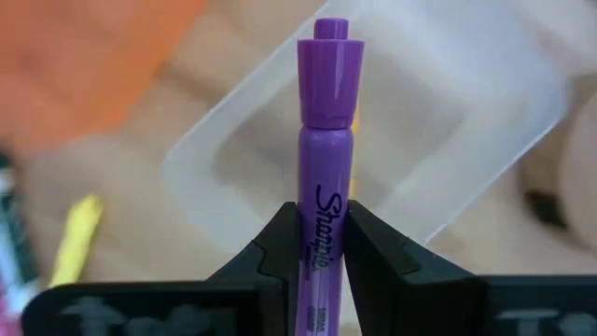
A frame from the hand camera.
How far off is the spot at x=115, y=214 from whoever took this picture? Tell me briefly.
Maybe 21.6 centimetres.
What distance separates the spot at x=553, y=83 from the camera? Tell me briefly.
That's 22.5 centimetres.
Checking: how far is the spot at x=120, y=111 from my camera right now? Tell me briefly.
Somewhere near 20.9 centimetres.
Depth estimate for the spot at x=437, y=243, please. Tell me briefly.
It's 23.1 centimetres away.
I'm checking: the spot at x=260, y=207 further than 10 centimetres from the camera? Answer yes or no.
yes
